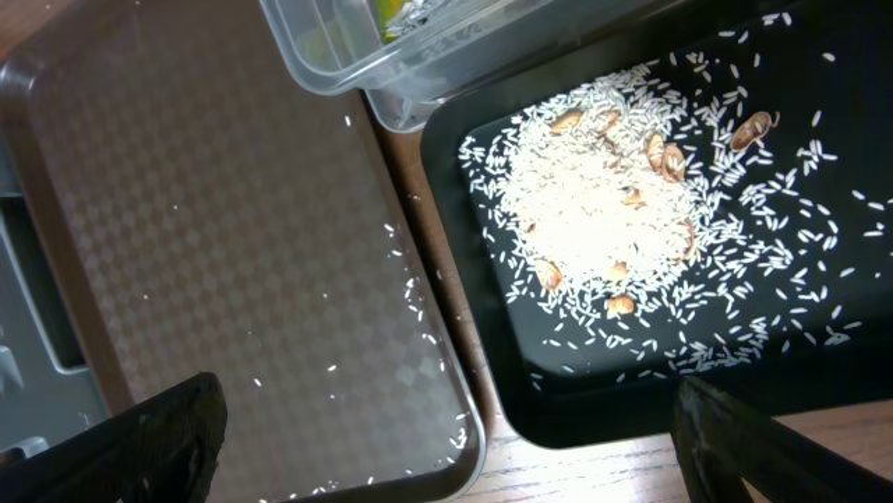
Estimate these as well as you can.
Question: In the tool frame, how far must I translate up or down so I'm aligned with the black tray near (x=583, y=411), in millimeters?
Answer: down 119 millimeters

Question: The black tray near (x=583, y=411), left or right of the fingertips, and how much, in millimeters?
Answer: right 80 millimeters

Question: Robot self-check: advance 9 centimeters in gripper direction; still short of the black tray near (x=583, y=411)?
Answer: yes

